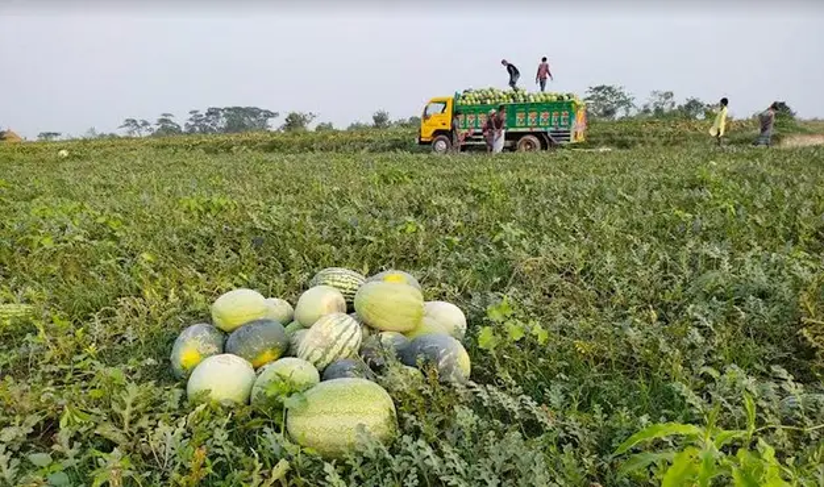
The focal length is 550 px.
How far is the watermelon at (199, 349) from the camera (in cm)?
261.3
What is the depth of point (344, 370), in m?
2.383
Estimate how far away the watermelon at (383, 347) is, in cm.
255.9
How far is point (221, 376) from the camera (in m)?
2.320
